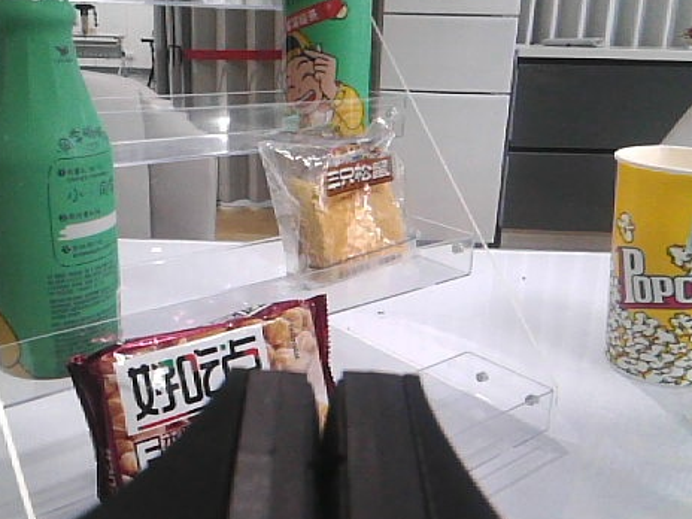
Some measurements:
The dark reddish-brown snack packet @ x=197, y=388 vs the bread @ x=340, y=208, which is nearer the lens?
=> the dark reddish-brown snack packet
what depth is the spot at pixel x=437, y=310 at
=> 74.3 cm
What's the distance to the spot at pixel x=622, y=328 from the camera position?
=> 61.0 cm
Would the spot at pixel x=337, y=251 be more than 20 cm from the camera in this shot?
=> yes
